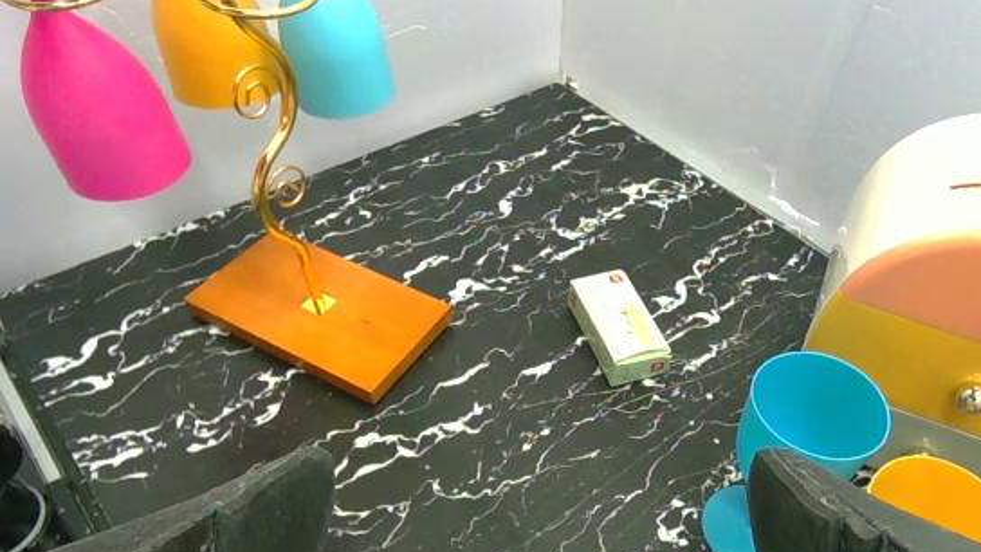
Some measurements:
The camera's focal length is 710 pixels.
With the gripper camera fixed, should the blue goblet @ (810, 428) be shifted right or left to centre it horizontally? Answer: left
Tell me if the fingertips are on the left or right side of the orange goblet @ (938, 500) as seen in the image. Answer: left
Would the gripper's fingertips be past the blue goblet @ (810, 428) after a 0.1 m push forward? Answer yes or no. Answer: no
